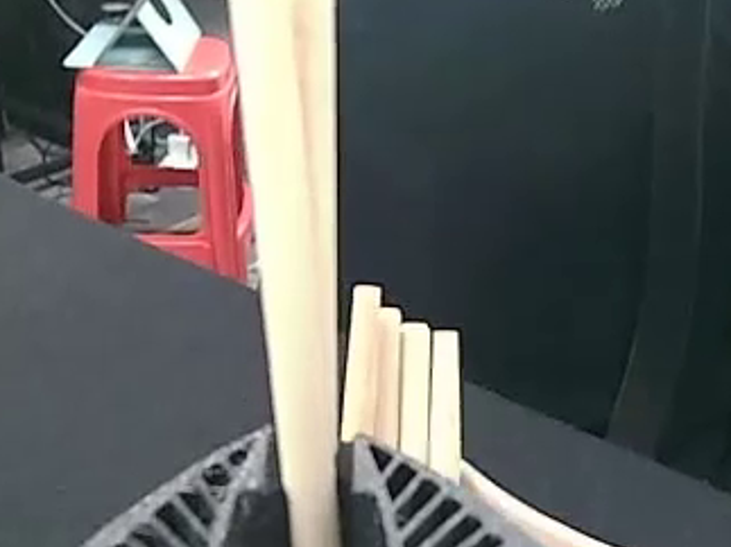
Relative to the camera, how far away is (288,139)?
114 millimetres

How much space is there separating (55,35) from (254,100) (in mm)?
1932

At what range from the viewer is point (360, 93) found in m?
0.635

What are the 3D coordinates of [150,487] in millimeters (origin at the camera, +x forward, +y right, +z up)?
(369, -77, -77)

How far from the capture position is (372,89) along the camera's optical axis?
2.060 ft

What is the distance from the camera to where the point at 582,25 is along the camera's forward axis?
53.0 cm

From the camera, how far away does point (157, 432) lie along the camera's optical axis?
39.3 centimetres

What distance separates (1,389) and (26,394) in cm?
1.1

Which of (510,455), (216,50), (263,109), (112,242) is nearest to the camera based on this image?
(263,109)

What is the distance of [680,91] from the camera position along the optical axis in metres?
0.523

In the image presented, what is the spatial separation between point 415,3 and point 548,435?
0.284 m

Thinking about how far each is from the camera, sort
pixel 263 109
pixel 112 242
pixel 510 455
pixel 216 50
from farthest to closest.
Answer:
pixel 216 50, pixel 112 242, pixel 510 455, pixel 263 109

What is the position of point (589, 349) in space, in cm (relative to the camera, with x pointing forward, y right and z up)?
(63.0, 13.8, -4.7)

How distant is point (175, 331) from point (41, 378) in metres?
0.060

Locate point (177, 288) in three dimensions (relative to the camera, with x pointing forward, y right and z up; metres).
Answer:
(0.482, -0.088, -0.007)

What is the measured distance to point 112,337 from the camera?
447mm

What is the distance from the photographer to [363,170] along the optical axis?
66.2 centimetres

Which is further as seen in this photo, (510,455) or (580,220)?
(580,220)

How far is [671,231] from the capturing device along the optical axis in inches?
22.22

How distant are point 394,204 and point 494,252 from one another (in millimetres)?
73

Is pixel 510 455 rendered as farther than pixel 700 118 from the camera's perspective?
No

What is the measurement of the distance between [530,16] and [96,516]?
1.119 feet

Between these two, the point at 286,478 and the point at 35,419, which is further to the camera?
the point at 35,419
